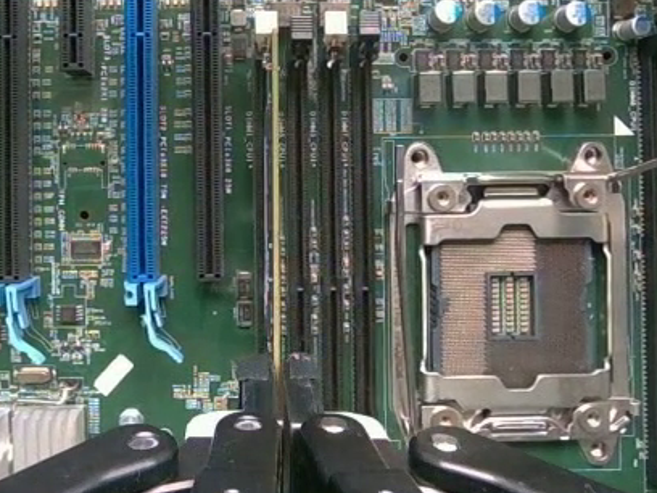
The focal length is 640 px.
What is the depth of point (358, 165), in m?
0.20
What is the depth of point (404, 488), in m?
0.09
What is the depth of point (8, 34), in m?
0.19
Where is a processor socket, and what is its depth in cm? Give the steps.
Pixel: (511, 302)
Endpoints: (392, 306), (628, 300)
Apparent span = sqrt((628 - 392)^2 + (306 - 300)^2) = 236 px
True span: about 7.6 cm
Depth = focal length * true span / apparent span = 640 * 7.6 / 236 = 20.6 cm
